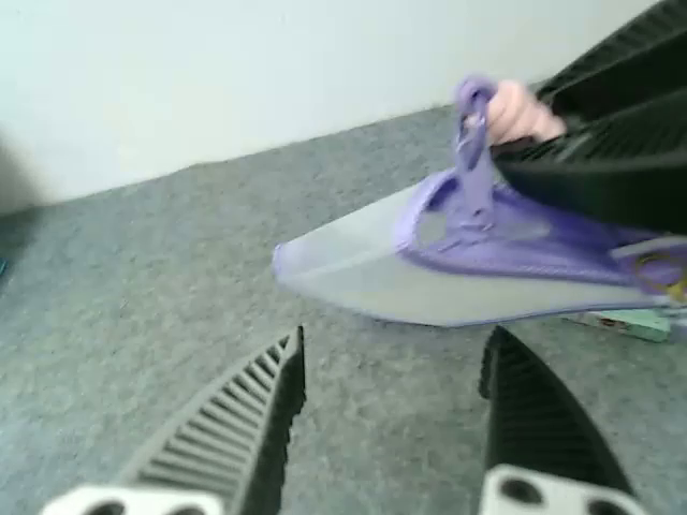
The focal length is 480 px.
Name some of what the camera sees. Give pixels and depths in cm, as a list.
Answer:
- pouch (451, 274): 14.3 cm

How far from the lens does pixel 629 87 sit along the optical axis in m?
0.122

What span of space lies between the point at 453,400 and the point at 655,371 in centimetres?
12.3

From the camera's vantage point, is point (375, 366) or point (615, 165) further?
point (375, 366)

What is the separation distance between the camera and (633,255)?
12.4cm

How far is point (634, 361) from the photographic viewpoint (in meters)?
0.302

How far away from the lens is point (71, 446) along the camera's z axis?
1.054 feet

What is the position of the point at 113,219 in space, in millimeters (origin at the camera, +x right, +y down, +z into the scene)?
(-231, -39, 490)

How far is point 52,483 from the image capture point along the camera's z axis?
30.5 cm

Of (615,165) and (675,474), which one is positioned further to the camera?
(675,474)

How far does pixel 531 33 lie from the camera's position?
0.512m

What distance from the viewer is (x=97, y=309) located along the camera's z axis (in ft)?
1.333

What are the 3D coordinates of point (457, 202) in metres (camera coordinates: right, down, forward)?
(0.034, -0.017, 0.143)

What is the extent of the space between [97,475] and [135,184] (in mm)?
321

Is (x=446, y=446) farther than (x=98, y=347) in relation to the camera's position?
No

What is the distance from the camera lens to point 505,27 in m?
0.500

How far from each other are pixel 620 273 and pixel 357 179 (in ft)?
1.184

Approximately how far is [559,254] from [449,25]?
428mm
